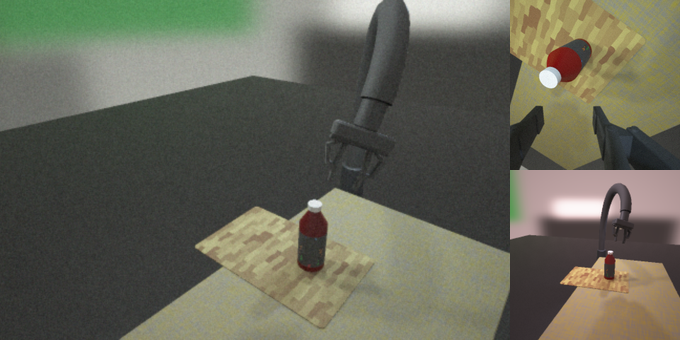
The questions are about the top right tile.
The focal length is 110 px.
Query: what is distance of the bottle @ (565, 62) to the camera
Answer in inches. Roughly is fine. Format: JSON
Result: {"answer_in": 7}
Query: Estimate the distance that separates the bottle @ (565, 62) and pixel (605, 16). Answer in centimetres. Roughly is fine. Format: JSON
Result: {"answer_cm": 16}
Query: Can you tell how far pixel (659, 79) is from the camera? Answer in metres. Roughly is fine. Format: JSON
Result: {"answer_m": 0.31}
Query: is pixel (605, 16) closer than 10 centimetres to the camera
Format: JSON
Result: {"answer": false}
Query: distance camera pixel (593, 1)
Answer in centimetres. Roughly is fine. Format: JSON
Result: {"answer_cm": 24}
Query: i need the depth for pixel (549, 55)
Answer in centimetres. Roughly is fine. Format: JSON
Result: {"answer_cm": 18}
